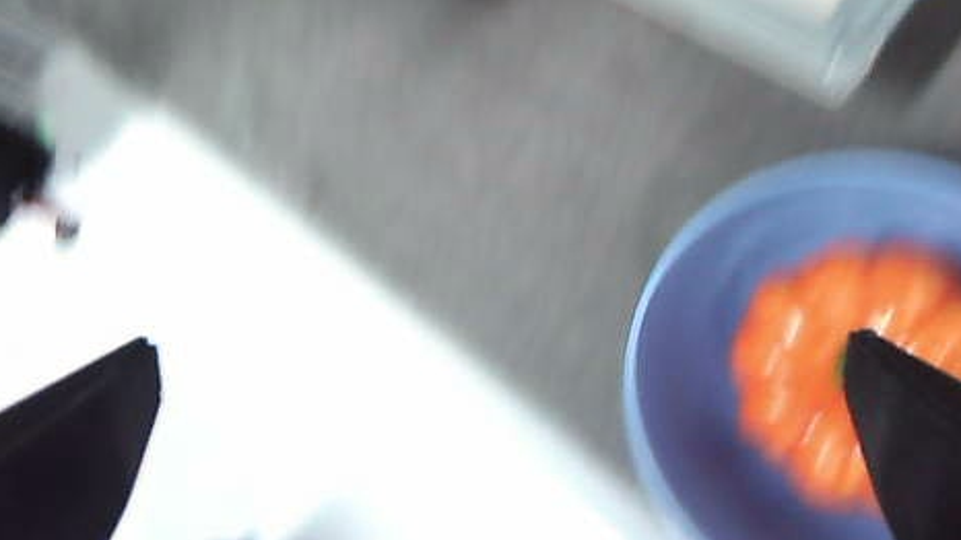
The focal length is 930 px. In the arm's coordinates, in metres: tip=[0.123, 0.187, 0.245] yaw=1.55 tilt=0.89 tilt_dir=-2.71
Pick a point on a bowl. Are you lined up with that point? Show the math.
Bowl: pixel (700, 475)
Where the gripper would land if it went straight down: (793, 464)
Offset right in the image: about -0.032 m
Offset up in the image: about -0.002 m
Image right, in the arm's axes = (cos(yaw), sin(yaw)) = (cos(1.55), sin(1.55)) = (0.021, 1.000)
Image up, in the arm's axes = (-sin(yaw), cos(yaw)) = (-1.000, 0.021)
Move = offset right * image right + offset up * image up = -0.032 * (0.021, 1.000) + (-0.002) * (-1.000, 0.021) = (0.001, -0.032) m
Goal = tip + move = (0.123, 0.187) + (0.001, -0.032) = (0.124, 0.155) m
Distance to move = sqrt(0.001^2 + (-0.032)^2) = 0.032 m
Lined up (within 0.02 m)? 0.032 >= 0.02, so no
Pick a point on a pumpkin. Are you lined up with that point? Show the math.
Pumpkin: pixel (794, 374)
Where the gripper would land if it went straight down: (793, 464)
Offset right in the image: about 0.004 m
Offset up in the image: about 0.025 m
Image right, in the arm's axes = (cos(yaw), sin(yaw)) = (cos(1.55), sin(1.55)) = (0.021, 1.000)
Image up, in the arm's axes = (-sin(yaw), cos(yaw)) = (-1.000, 0.021)
Move = offset right * image right + offset up * image up = 0.004 * (0.021, 1.000) + 0.025 * (-1.000, 0.021) = (-0.025, 0.005) m
Goal = tip + move = (0.123, 0.187) + (-0.025, 0.005) = (0.098, 0.192) m
Distance to move = sqrt((-0.025)^2 + 0.005^2) = 0.025 m
Lined up (within 0.02 m)? 0.025 >= 0.02, so no
